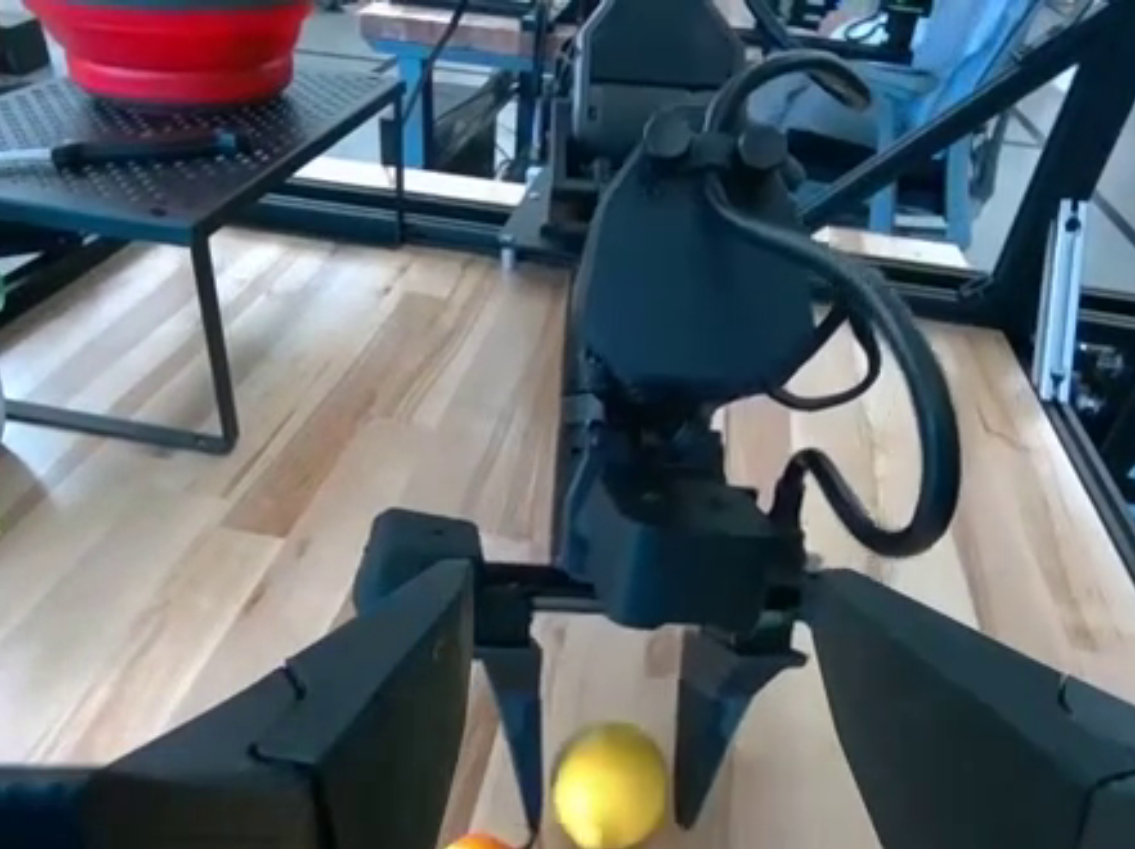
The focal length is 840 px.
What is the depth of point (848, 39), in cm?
169.1
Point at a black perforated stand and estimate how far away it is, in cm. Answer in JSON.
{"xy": [163, 204], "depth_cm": 41.7}
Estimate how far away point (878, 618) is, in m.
0.09
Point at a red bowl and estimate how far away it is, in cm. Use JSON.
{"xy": [153, 55], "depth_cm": 49.3}
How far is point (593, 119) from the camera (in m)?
0.29
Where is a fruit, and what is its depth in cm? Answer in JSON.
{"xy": [608, 788], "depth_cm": 29.0}
